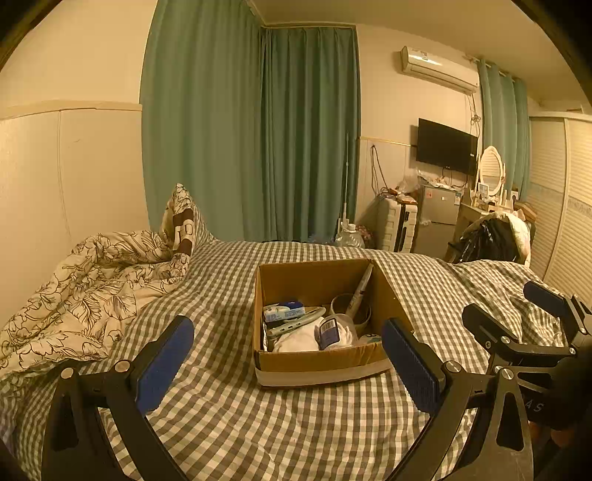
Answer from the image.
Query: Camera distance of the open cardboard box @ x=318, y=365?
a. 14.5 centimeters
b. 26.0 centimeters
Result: b.
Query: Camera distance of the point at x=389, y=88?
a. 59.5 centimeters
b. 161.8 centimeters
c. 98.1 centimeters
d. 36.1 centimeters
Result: b.
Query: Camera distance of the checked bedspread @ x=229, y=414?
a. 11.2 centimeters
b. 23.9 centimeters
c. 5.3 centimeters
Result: b.
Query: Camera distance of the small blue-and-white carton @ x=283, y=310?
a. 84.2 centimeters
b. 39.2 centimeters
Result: b.
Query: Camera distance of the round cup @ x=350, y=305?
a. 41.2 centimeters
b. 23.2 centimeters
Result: a.
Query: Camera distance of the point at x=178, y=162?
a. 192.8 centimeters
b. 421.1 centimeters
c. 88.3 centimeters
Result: c.
